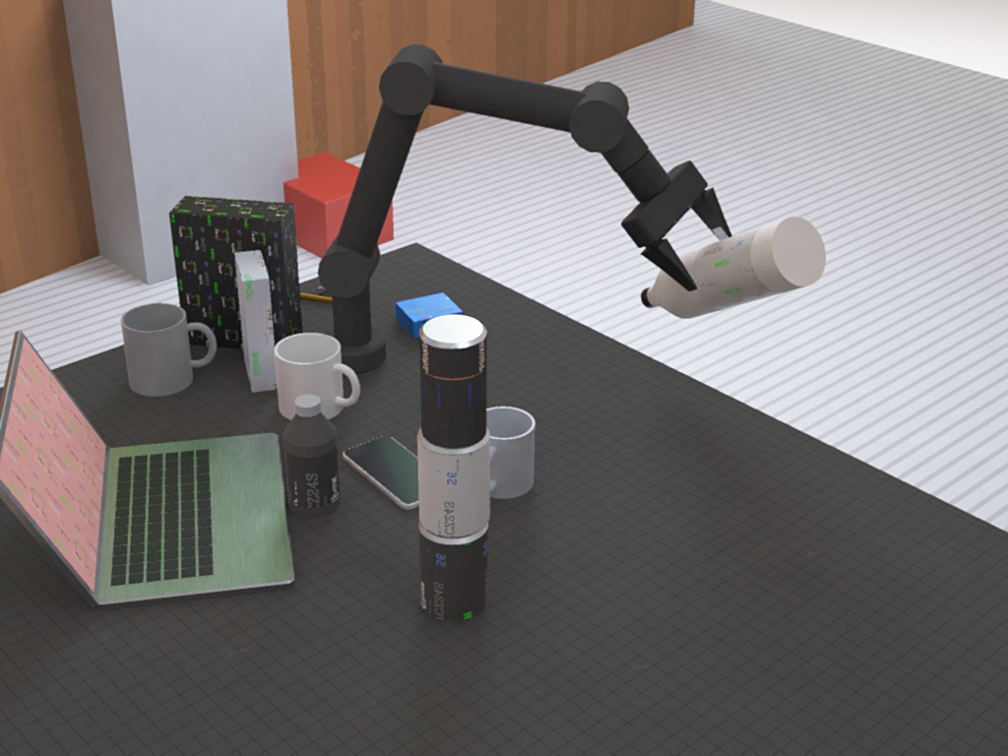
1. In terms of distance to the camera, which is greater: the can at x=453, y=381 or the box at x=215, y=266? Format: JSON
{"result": "box"}
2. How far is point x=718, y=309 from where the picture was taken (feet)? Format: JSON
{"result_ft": 6.2}
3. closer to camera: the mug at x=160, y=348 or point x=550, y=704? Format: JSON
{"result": "point x=550, y=704"}
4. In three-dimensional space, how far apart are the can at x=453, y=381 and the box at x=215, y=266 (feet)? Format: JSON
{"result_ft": 2.4}
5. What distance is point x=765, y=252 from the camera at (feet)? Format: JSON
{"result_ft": 5.7}
